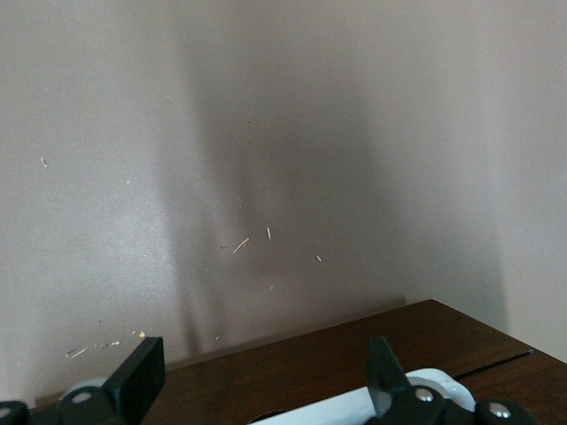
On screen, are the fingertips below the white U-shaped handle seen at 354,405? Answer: no
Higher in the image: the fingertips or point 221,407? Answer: the fingertips
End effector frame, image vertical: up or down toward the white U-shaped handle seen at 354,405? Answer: down
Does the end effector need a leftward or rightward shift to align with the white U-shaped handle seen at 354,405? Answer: right
